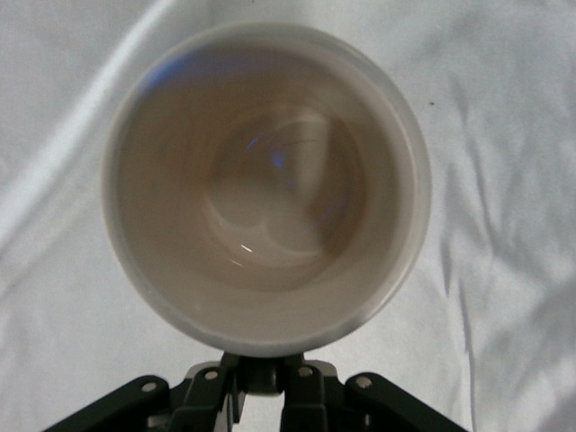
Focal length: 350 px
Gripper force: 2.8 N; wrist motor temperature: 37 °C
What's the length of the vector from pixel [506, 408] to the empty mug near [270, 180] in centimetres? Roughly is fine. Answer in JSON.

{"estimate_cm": 25}

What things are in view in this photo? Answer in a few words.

A cup, a cloth and a black gripper

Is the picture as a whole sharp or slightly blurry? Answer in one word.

Blurry

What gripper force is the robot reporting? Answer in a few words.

2.8 N

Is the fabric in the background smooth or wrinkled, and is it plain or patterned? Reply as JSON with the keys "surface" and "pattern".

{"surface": "wrinkled", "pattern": "plain"}

